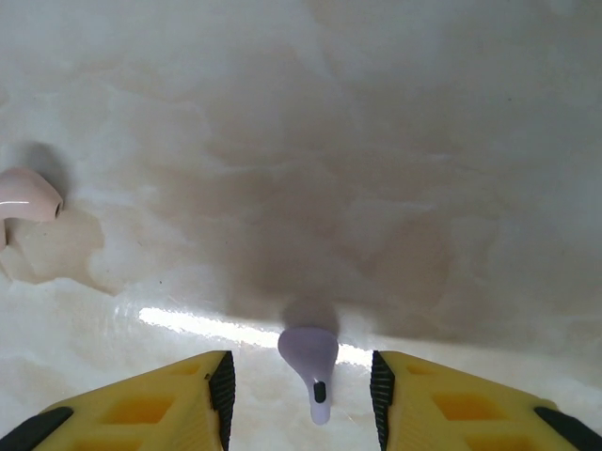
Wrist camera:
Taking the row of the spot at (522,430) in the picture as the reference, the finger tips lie above it.
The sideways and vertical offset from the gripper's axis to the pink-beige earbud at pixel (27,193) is 71 mm left and 40 mm up.
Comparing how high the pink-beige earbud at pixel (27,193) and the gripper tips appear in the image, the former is higher.
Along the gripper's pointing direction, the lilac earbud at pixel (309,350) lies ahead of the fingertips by 11 mm.
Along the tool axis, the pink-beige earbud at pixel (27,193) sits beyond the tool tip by 21 mm.
